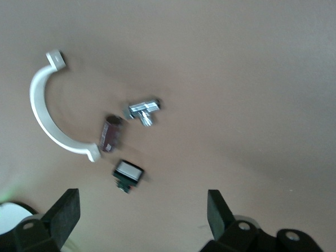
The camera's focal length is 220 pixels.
Which way is the white curved clamp at <45, 114> from the hand, and how far along each of the hand's axes? Answer in a sentence.

Seen from the gripper's frame, the fingertips reach the white curved clamp at <45, 114> by moving 20.1 centimeters left, 5.0 centimeters up and 25.2 centimeters forward.

in gripper-cam coordinates, is the metal fitting at <144, 110> an up move or a down move? Answer in a sentence.

For pointing at the metal fitting at <144, 110>, the required shift in the wrist image is up.

Distance from the jaw tips to the metal fitting at <144, 110> along the approach axis? Answer in a sentence.

The forward offset of the metal fitting at <144, 110> from the gripper's fingertips along the approach axis is 17.3 centimeters.

does the white-faced switch at <127, 173> fall within 50 centimeters of gripper tips
Write 1 for yes and 0 for no.

1

